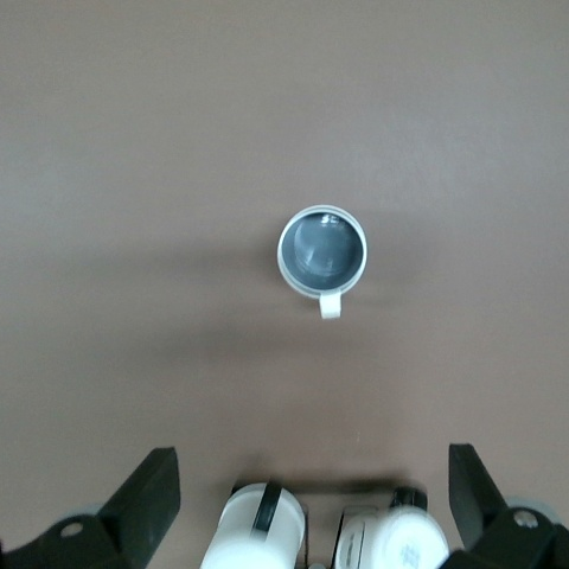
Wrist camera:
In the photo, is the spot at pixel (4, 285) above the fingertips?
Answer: yes
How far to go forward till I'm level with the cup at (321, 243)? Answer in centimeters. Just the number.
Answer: 34.3
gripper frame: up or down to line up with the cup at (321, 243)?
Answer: up
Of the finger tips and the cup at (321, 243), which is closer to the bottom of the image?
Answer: the finger tips
